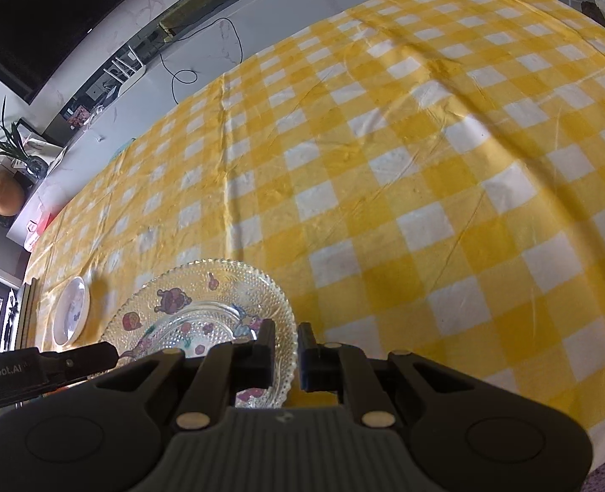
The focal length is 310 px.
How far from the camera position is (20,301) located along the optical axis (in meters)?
0.421

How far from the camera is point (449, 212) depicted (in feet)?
0.607

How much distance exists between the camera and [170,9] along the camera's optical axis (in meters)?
1.169

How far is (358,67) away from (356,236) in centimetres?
21.0

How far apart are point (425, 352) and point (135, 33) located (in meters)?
1.830

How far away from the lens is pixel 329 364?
0.091 meters

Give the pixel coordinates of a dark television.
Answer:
(42,21)

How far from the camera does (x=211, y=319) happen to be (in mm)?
185

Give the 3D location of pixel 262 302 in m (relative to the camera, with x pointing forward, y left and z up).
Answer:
(0.168, 0.021, -0.031)

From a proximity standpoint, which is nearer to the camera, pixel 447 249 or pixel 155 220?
pixel 447 249

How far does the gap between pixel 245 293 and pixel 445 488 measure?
0.502 feet

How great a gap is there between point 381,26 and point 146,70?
1.372 m

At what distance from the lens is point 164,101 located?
1348mm

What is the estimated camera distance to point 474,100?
0.706ft

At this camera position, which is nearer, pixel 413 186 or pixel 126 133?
pixel 413 186

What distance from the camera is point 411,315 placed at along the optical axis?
167 mm

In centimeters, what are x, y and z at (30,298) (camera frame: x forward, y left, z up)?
(43.9, 52.8, -10.0)

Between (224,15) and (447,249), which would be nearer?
(447,249)
